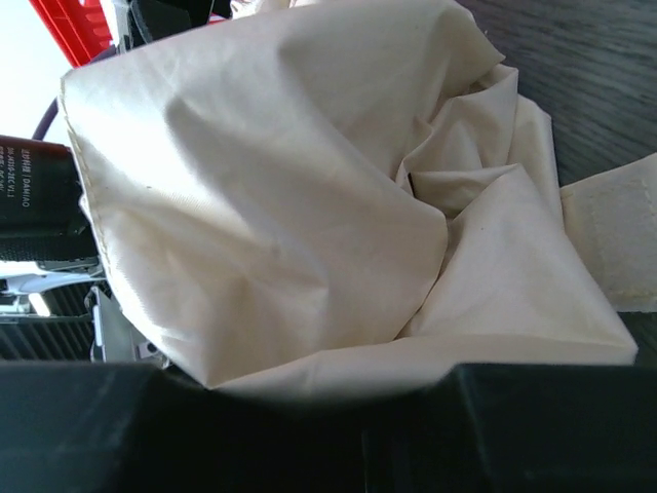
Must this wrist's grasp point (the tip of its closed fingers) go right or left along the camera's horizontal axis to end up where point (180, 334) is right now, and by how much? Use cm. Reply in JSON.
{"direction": "left", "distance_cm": 2.6}

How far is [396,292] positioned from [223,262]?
0.045 meters

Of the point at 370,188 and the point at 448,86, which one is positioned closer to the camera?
the point at 370,188

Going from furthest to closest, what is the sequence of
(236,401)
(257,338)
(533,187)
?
(533,187) > (257,338) > (236,401)

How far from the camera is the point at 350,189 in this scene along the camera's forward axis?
0.102 meters

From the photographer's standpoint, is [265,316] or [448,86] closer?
[265,316]

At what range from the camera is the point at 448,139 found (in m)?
0.124

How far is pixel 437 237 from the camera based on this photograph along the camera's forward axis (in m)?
0.110

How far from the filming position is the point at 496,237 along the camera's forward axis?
9.7cm

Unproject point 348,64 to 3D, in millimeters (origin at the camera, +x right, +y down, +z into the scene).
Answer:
(5, -48, 106)

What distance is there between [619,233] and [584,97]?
0.034 meters

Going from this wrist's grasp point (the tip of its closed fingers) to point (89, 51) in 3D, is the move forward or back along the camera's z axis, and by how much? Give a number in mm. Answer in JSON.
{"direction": "forward", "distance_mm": 237}

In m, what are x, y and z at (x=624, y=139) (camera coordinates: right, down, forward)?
(0.064, -0.023, 0.087)

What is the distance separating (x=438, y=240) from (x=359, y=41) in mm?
57

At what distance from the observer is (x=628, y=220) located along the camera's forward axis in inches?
3.44

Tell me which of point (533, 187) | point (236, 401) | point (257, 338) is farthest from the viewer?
point (533, 187)

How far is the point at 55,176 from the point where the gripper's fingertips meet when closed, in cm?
14.7

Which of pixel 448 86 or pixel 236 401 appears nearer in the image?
pixel 236 401

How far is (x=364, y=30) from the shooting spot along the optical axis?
104 mm

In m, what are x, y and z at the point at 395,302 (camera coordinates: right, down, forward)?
(0.017, 0.015, 0.105)

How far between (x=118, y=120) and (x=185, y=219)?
0.027m

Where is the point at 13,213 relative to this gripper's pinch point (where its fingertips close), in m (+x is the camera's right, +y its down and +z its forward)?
(-0.145, -0.033, 0.036)

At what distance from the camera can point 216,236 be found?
91 millimetres

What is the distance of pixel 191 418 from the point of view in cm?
3.2

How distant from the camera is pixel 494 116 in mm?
120

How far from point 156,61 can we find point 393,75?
0.062 m

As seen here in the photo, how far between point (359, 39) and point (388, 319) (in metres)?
0.073
